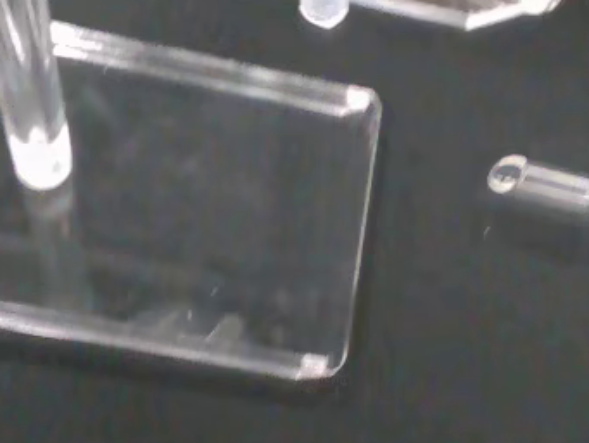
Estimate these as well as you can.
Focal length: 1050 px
Say which is nearer to the lens: the spot at pixel <254, 35> or the spot at pixel <106, 395>. The spot at pixel <106, 395>.
What distance is the spot at pixel <513, 390> from the camera at (inches)? Somewhere near 12.8 inches.
What's the distance to the spot at pixel <139, 329> from the camera position (inches)? Approximately 12.4 inches.
how far away is the spot at pixel <235, 19> from the camera in this shot
Answer in inches. It's about 14.2 inches away.
need distance the spot at pixel <235, 19> to the spot at pixel <139, 329>
Answer in inches. Best guess: 4.5 inches.
Distance from the spot at pixel <405, 42> to the spot at pixel <429, 132> (inches)? Estimated: 1.4 inches.
What depth would a depth sensor at the camera report for the spot at pixel <405, 42> (inches)? 14.4 inches, roughly.
Find out if the spot at pixel <429, 132> is farther than 20 inches from the camera
Write 1 for yes and 0 for no. 0
